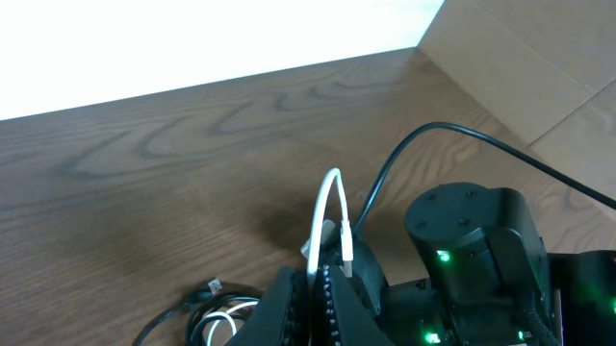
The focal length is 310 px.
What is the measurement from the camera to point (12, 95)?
0.37m

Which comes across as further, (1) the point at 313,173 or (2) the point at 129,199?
(1) the point at 313,173

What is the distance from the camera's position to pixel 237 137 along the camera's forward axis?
19.42 inches

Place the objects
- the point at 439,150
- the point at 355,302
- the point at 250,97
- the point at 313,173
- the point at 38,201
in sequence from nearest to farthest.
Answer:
the point at 355,302 < the point at 38,201 < the point at 313,173 < the point at 250,97 < the point at 439,150

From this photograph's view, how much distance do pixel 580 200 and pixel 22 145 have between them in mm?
1033

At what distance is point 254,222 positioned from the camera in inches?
16.41

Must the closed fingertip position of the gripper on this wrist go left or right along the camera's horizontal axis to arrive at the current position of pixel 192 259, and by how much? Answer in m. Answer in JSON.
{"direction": "left", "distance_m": 0.136}

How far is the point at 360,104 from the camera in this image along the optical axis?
0.65 metres

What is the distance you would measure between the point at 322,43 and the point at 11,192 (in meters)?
0.56

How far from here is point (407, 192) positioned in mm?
543

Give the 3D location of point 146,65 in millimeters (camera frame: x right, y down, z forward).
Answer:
(-237, -156, 449)

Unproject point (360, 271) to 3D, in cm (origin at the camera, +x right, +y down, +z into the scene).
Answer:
(4.0, 7.9, 25.2)

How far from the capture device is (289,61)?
633 millimetres

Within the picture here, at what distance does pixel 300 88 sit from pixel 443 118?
34.7 cm

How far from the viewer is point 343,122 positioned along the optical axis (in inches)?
23.65

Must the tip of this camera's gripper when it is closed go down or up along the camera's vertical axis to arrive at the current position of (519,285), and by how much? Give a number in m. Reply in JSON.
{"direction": "down", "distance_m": 0.034}

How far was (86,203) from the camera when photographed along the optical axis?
0.36 m

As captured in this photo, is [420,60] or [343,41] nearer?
[343,41]

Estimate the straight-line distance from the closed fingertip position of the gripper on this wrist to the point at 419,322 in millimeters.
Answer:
177

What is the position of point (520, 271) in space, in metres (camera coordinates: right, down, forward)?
(0.121, 0.057, 0.179)

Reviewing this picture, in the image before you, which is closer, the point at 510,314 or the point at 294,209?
the point at 510,314

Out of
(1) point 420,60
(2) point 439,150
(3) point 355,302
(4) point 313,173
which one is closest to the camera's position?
(3) point 355,302

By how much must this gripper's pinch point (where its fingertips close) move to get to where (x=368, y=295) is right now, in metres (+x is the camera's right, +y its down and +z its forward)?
(0.046, 0.063, 0.151)

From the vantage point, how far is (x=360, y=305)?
0.07 metres

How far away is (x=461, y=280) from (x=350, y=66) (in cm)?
62.4

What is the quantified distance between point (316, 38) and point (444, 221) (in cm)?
53.5

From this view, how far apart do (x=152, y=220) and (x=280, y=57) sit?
0.39 metres
